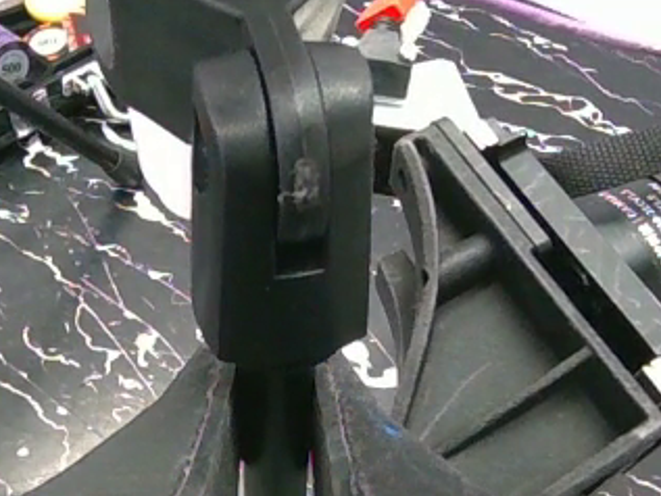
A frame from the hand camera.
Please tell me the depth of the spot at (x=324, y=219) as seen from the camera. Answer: 3.7 in.
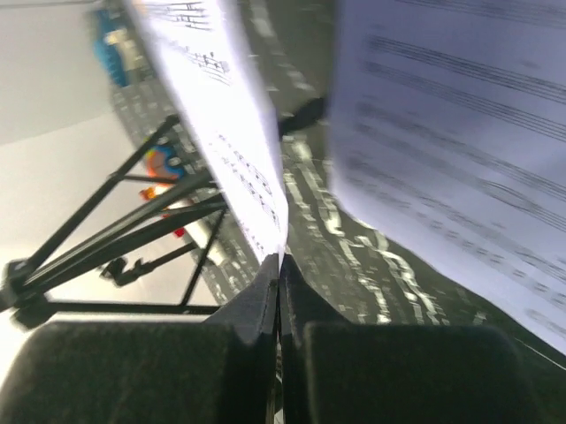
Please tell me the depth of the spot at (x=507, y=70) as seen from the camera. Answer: 6.2 in.
